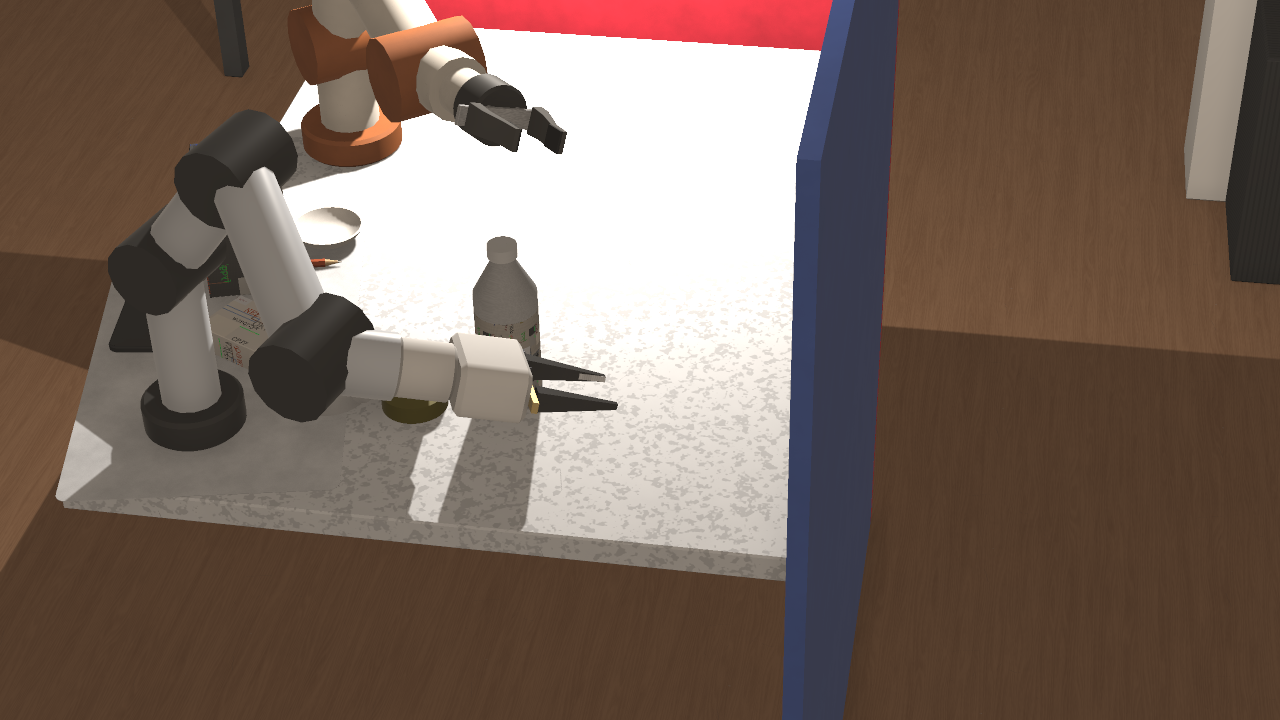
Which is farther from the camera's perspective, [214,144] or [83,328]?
[83,328]

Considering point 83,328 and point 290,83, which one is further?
point 290,83

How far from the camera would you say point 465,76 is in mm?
2254

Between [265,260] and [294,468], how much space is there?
0.32 meters

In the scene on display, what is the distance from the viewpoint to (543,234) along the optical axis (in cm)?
253.0

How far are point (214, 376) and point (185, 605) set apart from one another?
106.6 centimetres

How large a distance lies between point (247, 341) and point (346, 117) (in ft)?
1.39

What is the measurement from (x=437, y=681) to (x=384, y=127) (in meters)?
0.82

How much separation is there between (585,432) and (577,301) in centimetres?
23.1

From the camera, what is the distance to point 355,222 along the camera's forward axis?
8.313 feet

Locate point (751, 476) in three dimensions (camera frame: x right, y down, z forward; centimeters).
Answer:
(10.9, 11.3, 217.3)

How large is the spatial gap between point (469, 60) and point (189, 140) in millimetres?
2100

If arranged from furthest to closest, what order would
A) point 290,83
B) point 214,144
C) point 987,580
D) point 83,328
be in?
point 290,83, point 83,328, point 987,580, point 214,144

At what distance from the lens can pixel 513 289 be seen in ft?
7.18

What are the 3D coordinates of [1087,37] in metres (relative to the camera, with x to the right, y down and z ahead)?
(0.907, -0.654, 4.524)

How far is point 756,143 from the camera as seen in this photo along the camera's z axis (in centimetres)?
268.3

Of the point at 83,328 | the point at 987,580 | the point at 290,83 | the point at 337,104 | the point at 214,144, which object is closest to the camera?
the point at 214,144

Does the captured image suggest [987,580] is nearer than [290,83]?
Yes

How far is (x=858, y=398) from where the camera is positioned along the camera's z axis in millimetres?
2683

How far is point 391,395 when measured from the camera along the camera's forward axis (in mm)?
1917

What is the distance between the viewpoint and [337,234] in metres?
2.53

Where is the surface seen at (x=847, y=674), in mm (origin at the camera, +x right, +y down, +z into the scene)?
(280, 425, 3015)

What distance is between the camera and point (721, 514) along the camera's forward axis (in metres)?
2.13
